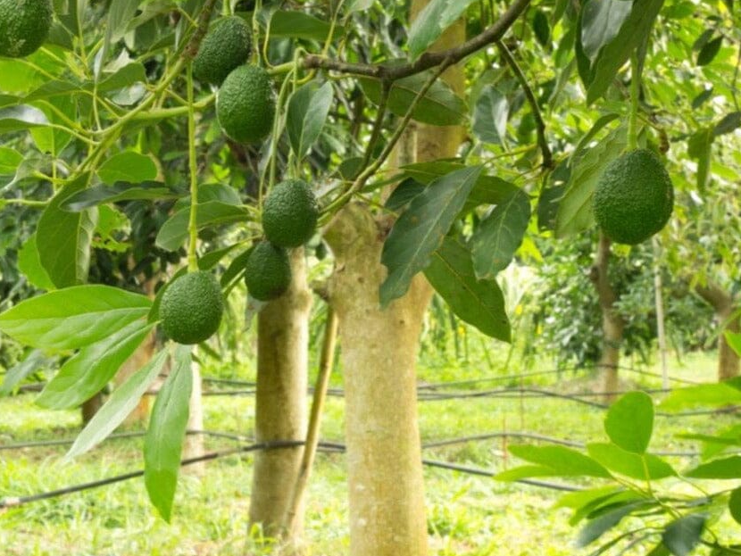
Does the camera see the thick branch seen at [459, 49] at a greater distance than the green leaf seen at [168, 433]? yes
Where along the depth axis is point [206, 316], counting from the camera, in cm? 169.6 cm
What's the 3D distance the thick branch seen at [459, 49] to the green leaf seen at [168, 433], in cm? 66.6 cm
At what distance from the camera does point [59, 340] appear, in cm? 171.8 cm
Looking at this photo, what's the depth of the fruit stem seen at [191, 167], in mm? 1695 mm
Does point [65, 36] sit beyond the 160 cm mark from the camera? yes
